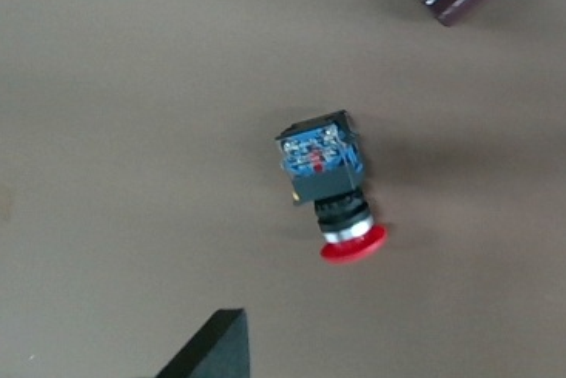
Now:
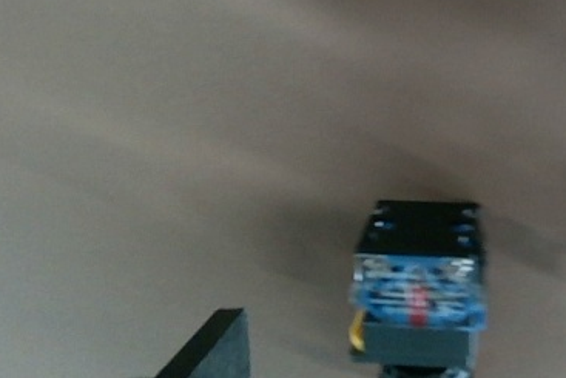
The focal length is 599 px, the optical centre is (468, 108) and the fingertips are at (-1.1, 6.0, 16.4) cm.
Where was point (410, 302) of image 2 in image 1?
[311, 159]
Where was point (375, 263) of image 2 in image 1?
[288, 143]
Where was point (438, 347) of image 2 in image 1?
[334, 181]
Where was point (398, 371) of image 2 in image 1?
[320, 204]
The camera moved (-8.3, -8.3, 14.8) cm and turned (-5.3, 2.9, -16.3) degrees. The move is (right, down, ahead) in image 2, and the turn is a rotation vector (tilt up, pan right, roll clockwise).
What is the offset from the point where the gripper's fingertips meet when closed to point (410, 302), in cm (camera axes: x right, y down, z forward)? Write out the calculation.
In image 1: (311, 159)
Lens distortion: small
Corrected for the turn = (311, 159) rotated by (5.3, -2.9, 16.3) degrees = (278, 53)
Disparity in y = 53 − 302 = -249 px
Pixels from centre = 53 − 108 = -55 px
Depth = (focal length × move down − pixels from centre × move ahead) / disparity = (599 × (-8.3) − (-55) × 14.8) / (-249) = (-4971.7 − (-814)) / (-249) = -4157.7 / (-249) = 16.7 cm
Right of the camera = (x − centre x) × depth / focal length = (410 − 468) × 16.7 / 599 = -1.6 cm
Down from the camera = (y − centre y) × depth / focal length = (302 − 108) × 16.7 / 599 = 5.4 cm
From the fingertips = (right, down, depth) − fingertips = (-1.6, 5.4, 16.7) − (-1.1, 6.0, 16.4) = (-0.5, -0.6, 0.3) cm
If I closed now, would that point be between the fingertips? yes
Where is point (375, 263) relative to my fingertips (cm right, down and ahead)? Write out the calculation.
In image 1: (288, 143)
Lens distortion: small
Corrected for the turn = (288, 143) rotated by (5.3, -2.9, 16.3) degrees = (259, 31)
Disparity in y = 31 − 263 = -232 px
Pixels from centre = 31 − 108 = -77 px
Depth = (focal length × move down − pixels from centre × move ahead) / disparity = (599 × (-8.3) − (-77) × 14.8) / (-232) = (-4971.7 − (-1139.6)) / (-232) = -3832.1 / (-232) = 16.5 cm
Right of the camera = (x − centre x) × depth / focal length = (375 − 468) × 16.5 / 599 = -2.6 cm
Down from the camera = (y − centre y) × depth / focal length = (263 − 108) × 16.5 / 599 = 4.3 cm
From the fingertips = (right, down, depth) − fingertips = (-2.6, 4.3, 16.5) − (-1.1, 6.0, 16.4) = (-1.5, -1.7, 0.1) cm
If I closed now, would that point be between the fingertips? maybe
